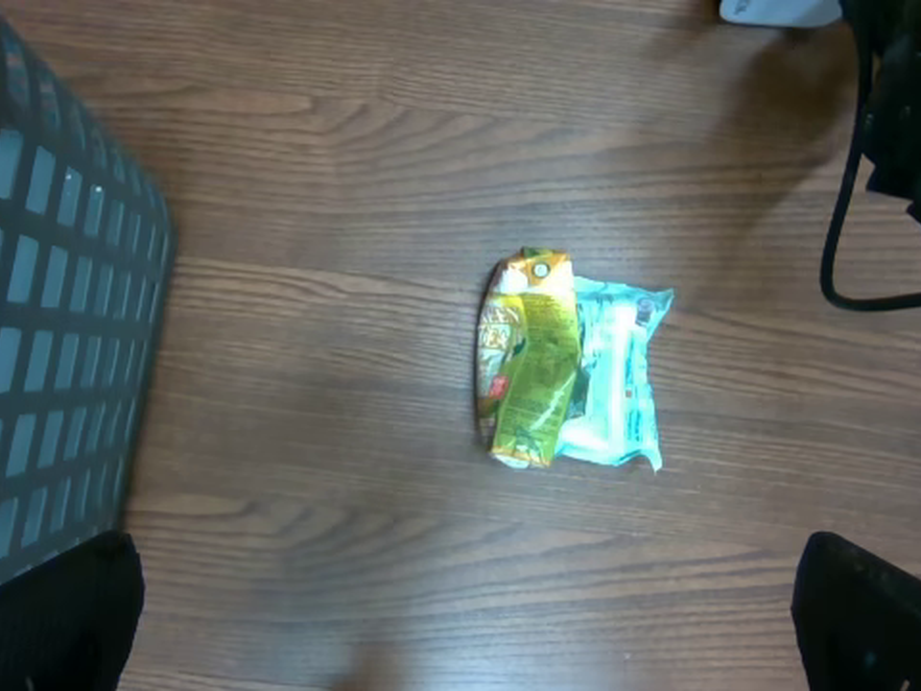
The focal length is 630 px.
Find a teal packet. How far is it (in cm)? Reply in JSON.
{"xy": [611, 430], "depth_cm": 40.1}
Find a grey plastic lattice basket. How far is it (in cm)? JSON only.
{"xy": [8, 231], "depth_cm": 22.9}
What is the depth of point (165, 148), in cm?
43.6
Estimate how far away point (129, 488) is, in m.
0.425
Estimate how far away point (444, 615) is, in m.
0.427
